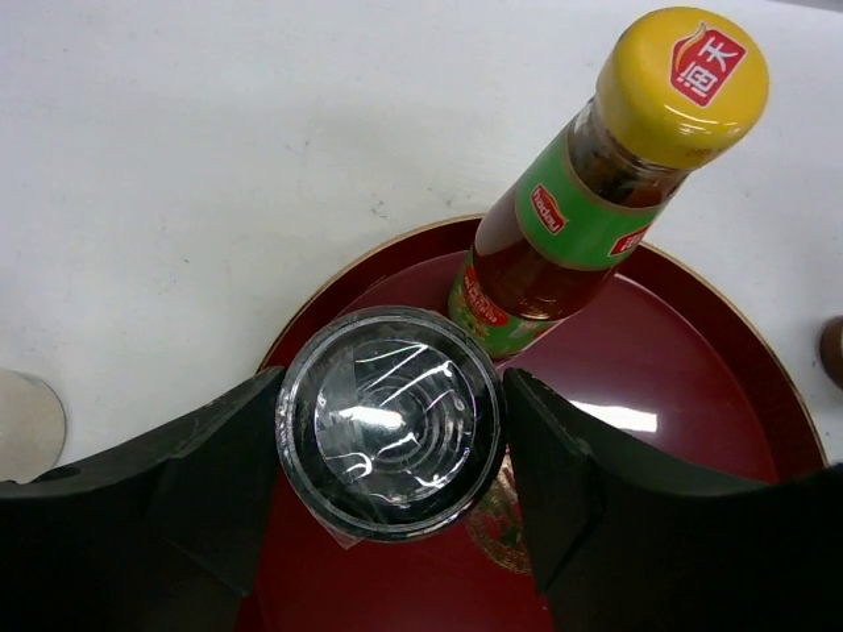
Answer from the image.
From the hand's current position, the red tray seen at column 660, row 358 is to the right.
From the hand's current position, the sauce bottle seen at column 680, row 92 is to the right.
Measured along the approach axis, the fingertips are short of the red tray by nine centimetres.
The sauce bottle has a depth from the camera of ten centimetres.
